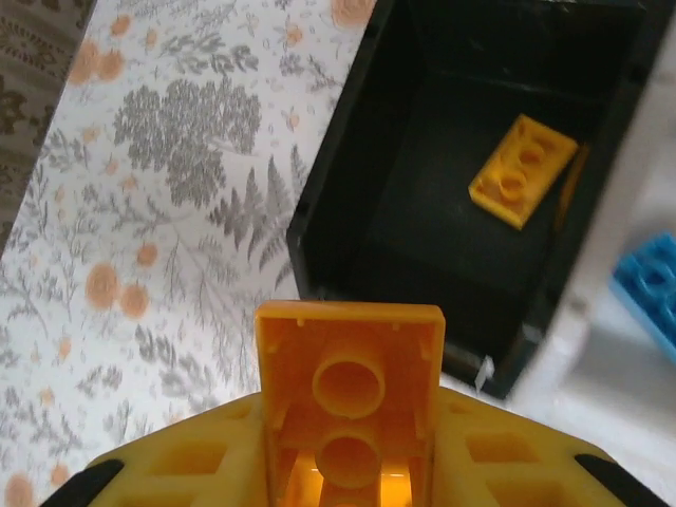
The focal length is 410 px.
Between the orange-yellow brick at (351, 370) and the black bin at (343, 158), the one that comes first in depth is the orange-yellow brick.
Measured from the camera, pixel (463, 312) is 9.3in away.
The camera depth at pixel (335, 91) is 11.3in.
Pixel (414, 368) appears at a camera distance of 2.8in.
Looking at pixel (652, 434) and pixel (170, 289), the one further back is pixel (170, 289).
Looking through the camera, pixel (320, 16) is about 11.8in away.
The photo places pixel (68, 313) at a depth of 14.3in.
